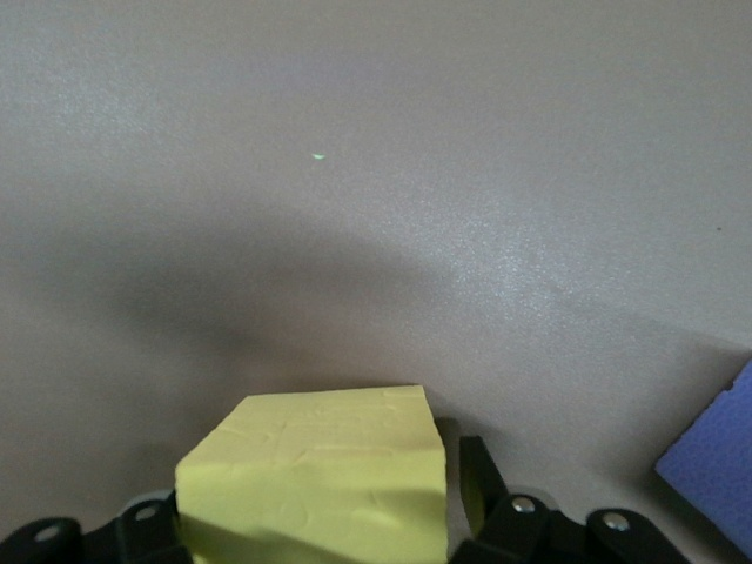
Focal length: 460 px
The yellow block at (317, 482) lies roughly 0.067 m from the fingertips.
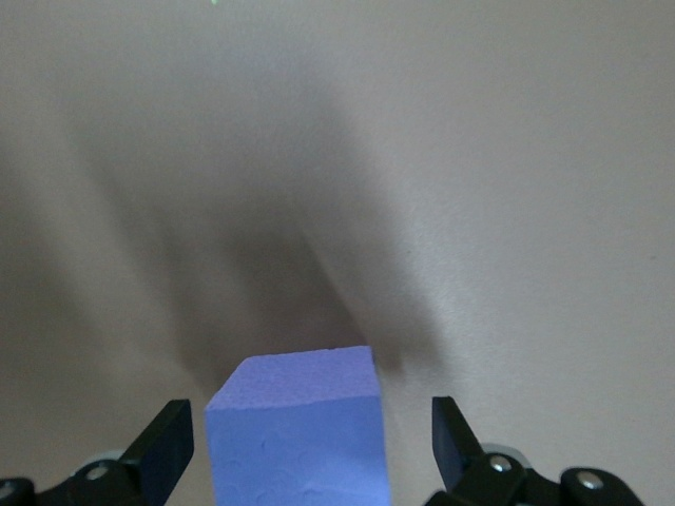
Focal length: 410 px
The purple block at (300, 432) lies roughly 0.034 m from the fingertips.
